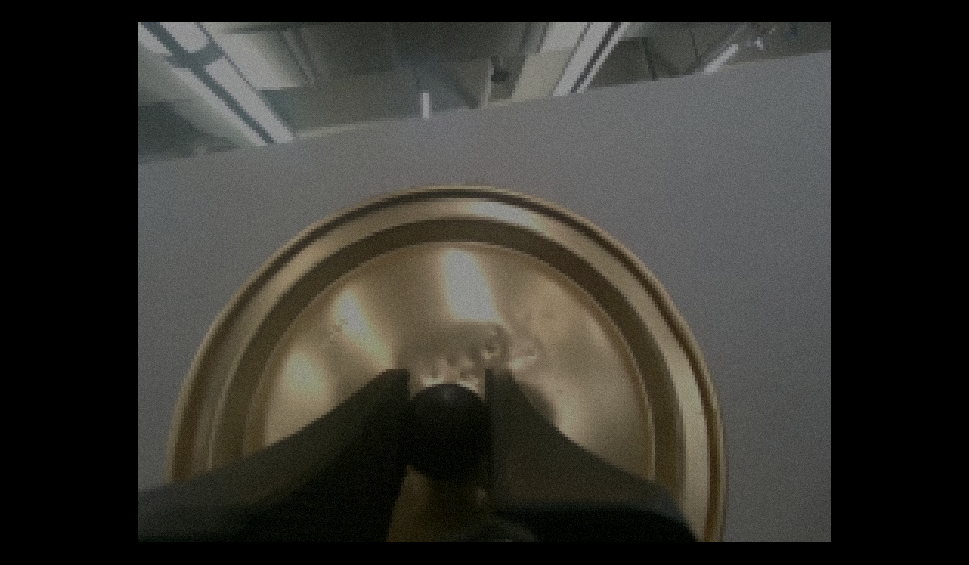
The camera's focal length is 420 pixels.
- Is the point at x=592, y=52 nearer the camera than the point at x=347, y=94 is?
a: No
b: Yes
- b
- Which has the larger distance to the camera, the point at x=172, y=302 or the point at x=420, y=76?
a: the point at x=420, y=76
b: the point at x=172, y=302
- a
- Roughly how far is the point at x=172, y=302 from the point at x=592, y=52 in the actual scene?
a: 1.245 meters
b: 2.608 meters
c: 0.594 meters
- b
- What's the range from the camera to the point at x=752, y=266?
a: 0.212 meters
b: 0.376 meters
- b
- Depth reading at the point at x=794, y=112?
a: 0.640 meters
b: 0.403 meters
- b
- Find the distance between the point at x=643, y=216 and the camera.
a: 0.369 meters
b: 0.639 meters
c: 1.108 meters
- a
